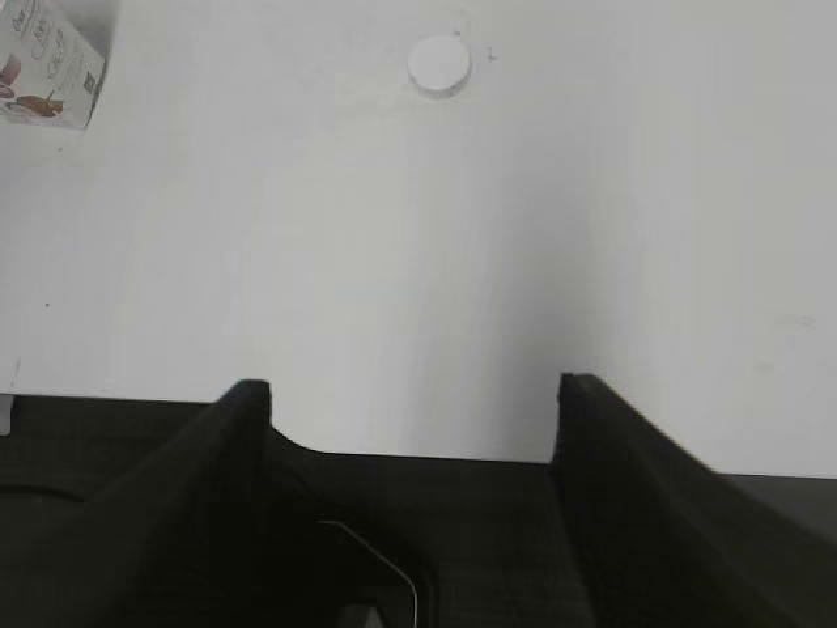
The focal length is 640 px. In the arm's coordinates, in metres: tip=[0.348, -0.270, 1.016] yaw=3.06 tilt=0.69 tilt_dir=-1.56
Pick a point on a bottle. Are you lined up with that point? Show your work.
Bottle: pixel (46, 66)
Spot straight below the gripper: (440, 450)
Offset right in the image ≈ -0.220 m
Offset up in the image ≈ 0.215 m
Image right, in the arm's axes = (cos(yaw), sin(yaw)) = (cos(3.06), sin(3.06)) = (-0.997, 0.082)
Image up, in the arm's axes = (-sin(yaw), cos(yaw)) = (-0.082, -0.997)
Move = offset right · image right + offset up · image up = -0.220 · (-0.997, 0.082) + 0.215 · (-0.082, -0.997) = (0.202, -0.232) m
Target = tip + move = (0.348, -0.270) + (0.202, -0.232) = (0.550, -0.502) m
Length of the move = √(0.202² + (-0.232)²) = 0.308 m
Lined up (within 0.02 m)? 0.308 ≥ 0.02, so no
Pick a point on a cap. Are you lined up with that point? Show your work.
Cap: pixel (437, 66)
Spot straight below the gripper: (440, 450)
Offset right in the image ≈ 0.003 m
Offset up in the image ≈ 0.239 m
Image right, in the arm's axes = (cos(yaw), sin(yaw)) = (cos(3.06), sin(3.06)) = (-0.997, 0.082)
Image up, in the arm's axes = (-sin(yaw), cos(yaw)) = (-0.082, -0.997)
Move = offset right · image right + offset up · image up = 0.003 · (-0.997, 0.082) + 0.239 · (-0.082, -0.997) = (-0.023, -0.238) m
Target = tip + move = (0.348, -0.270) + (-0.023, -0.238) = (0.325, -0.508) m
Length of the move = √((-0.023)² + (-0.238)²) = 0.239 m
Lined up (within 0.02 m)? 0.239 ≥ 0.02, so no
